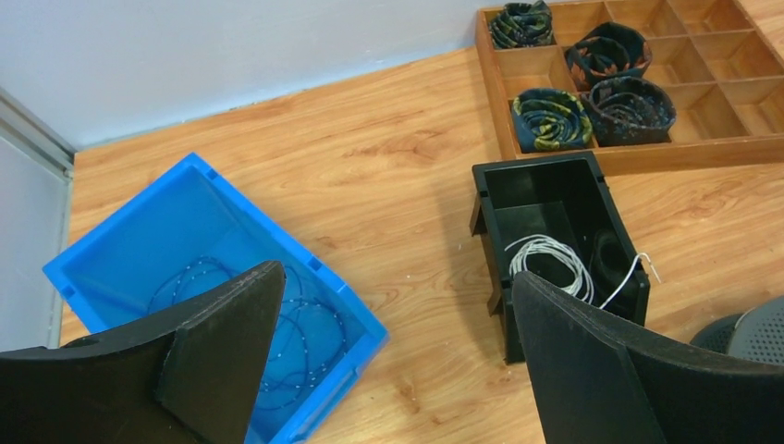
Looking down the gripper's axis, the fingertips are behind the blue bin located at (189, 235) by 16.6 cm.
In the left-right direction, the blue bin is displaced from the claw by 21.5 cm to the left.
